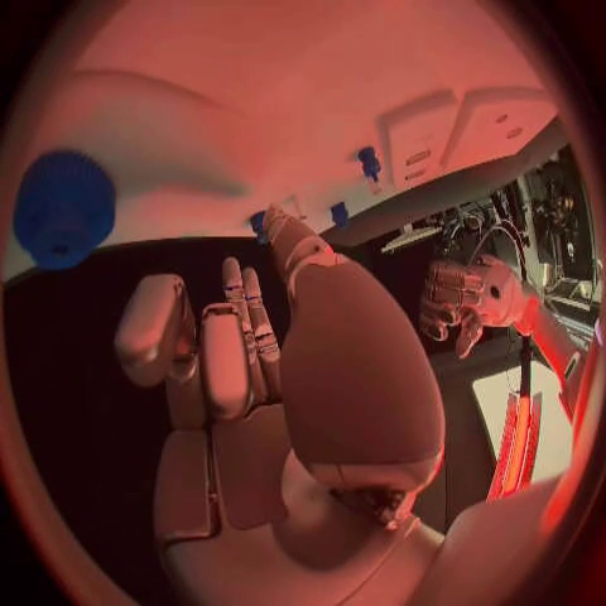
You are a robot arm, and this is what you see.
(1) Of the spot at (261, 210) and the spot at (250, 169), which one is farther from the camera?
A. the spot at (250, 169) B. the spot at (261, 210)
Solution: B.
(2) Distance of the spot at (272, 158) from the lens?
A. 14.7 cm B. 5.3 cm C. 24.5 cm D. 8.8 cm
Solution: D.
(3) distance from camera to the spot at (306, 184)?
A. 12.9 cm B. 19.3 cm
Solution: A.
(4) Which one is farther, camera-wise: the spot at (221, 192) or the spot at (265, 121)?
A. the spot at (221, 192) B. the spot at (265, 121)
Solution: A.
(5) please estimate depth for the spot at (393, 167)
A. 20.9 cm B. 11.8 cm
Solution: B.
